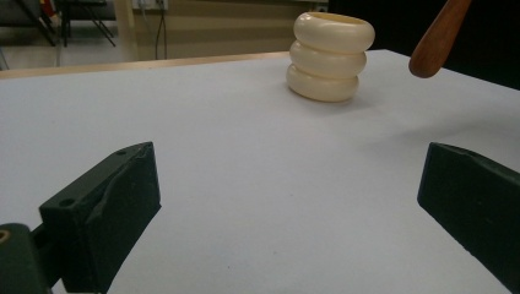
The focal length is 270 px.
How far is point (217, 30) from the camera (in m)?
1.564
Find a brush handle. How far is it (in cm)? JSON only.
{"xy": [432, 50], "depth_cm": 25.5}
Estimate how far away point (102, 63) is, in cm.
231.5
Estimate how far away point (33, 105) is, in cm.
27.3
